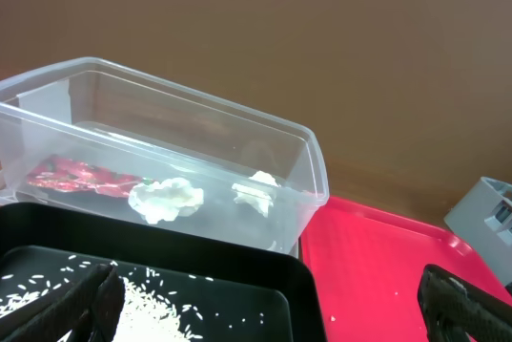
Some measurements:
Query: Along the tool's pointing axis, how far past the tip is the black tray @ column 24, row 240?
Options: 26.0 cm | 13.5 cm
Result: 13.5 cm
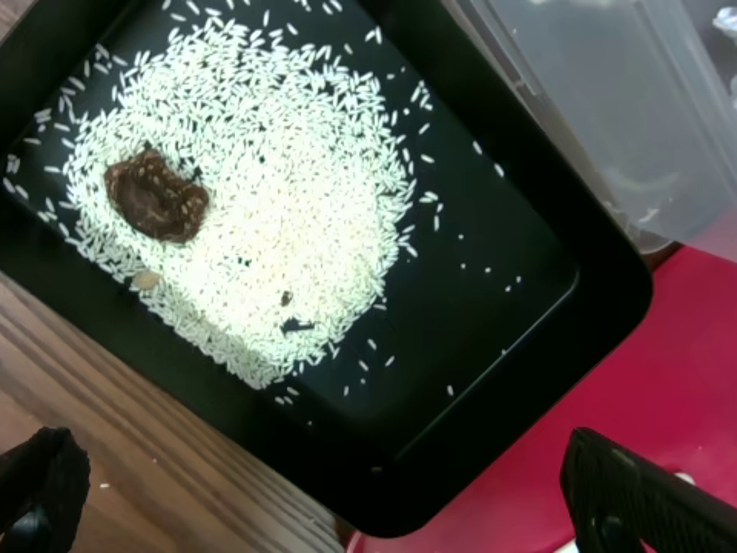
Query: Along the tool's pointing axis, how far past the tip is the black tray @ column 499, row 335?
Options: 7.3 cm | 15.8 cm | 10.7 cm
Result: 15.8 cm
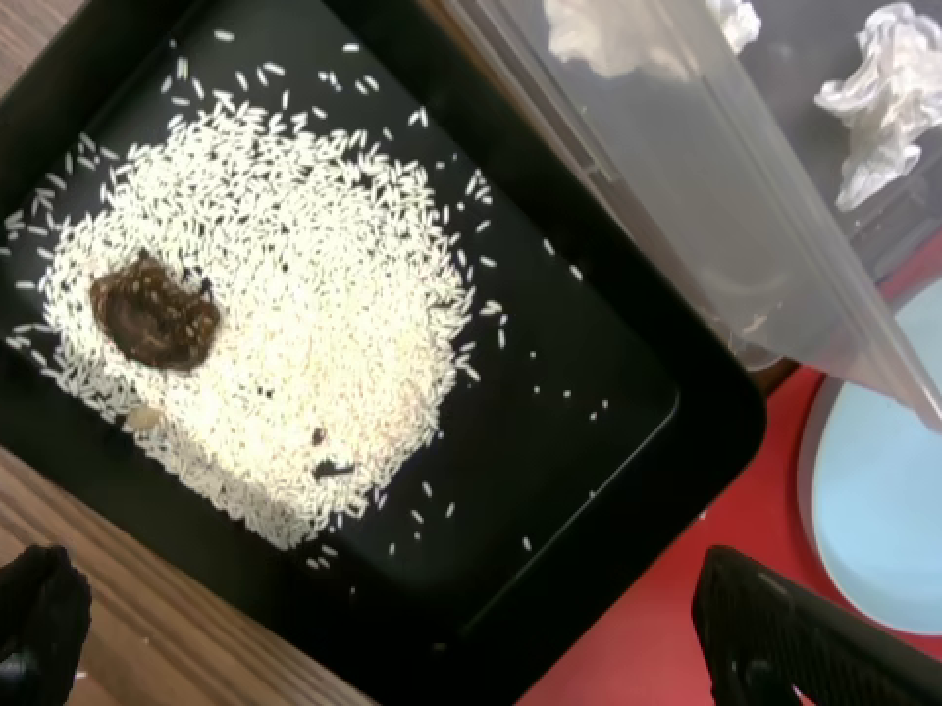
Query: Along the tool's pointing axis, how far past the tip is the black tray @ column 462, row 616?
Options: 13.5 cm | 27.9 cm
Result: 13.5 cm
